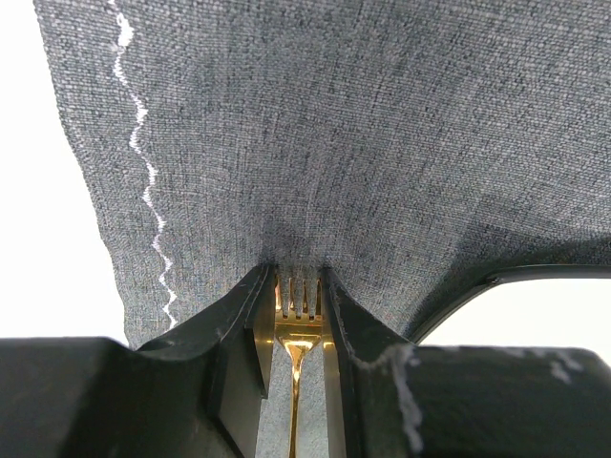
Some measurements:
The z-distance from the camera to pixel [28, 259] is 14.8 centimeters.
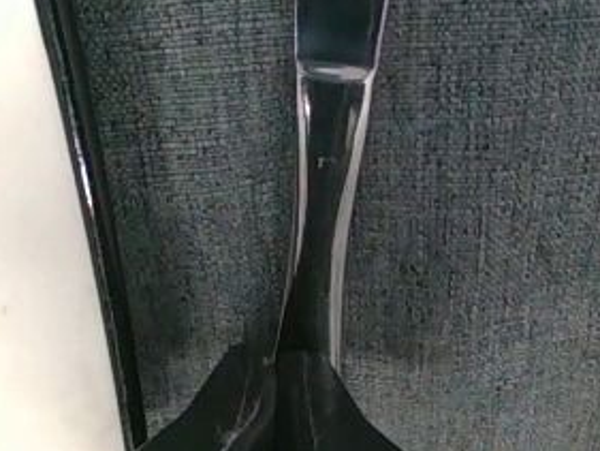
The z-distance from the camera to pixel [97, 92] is 12.3 centimeters.
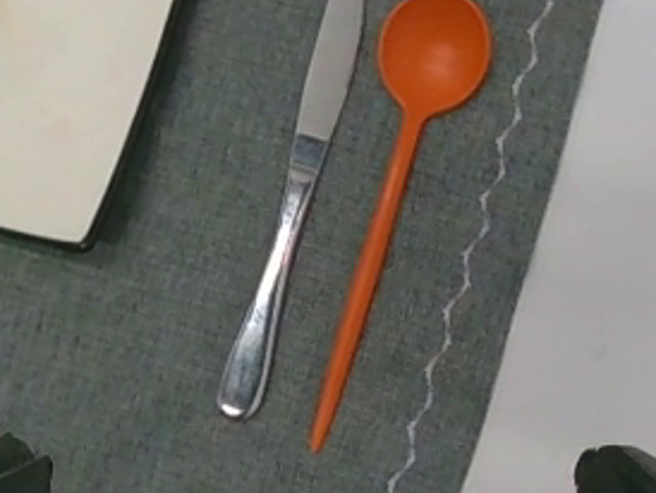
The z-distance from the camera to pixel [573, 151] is 36.2 centimeters.
